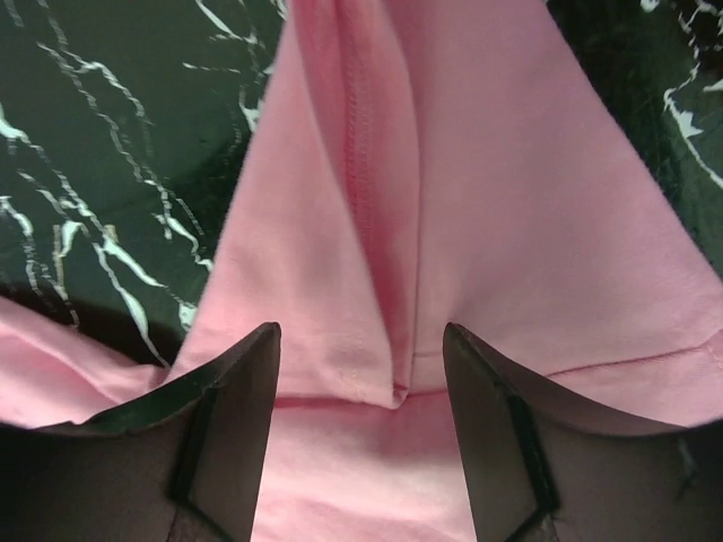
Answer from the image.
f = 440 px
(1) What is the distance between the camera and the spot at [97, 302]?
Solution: ~19.4cm
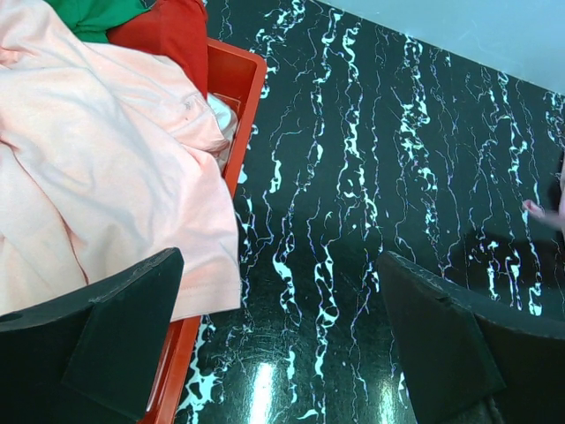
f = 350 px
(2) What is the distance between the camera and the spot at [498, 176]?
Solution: ~58.8cm
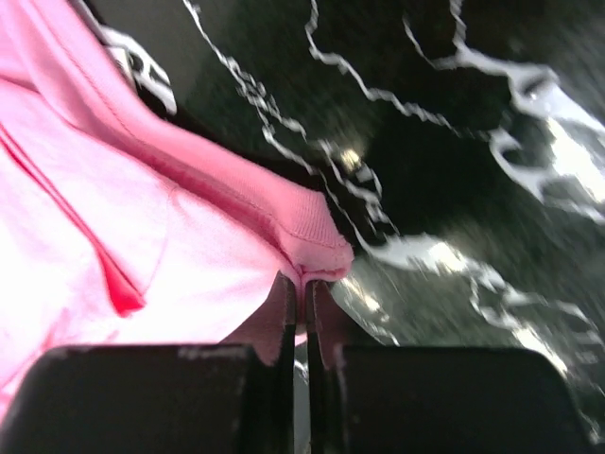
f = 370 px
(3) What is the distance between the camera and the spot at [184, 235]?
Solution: ~15.8cm
